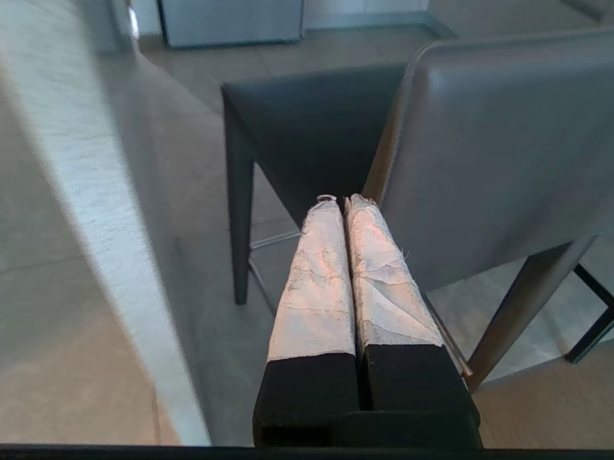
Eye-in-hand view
Input: Distance of point (47, 91) relative to point (611, 280)? In centimetres, please.
Output: 143.6 cm
Input: does point (87, 107) sit closer to the lens than point (463, 250) does
(Y/N)
Output: Y
Input: What's the depth to point (561, 303)? In centimetres, please.
Output: 112.3 cm
Input: whether point (47, 91) is farther from the viewer than point (39, 187)
(Y/N)
Output: N
Input: What's the spatial distance between point (561, 303) and point (84, 258)? In centimetres, please.
Output: 128.3 cm
Input: How far is point (463, 250) from point (87, 107)? In centimetres, please.
Output: 33.3 cm
Input: Compute the depth of point (84, 258) in camera coordinates. In centimetres, please.
Output: 109.6 cm
Input: depth of point (611, 280)
In centimetres, please.
Output: 120.2 cm
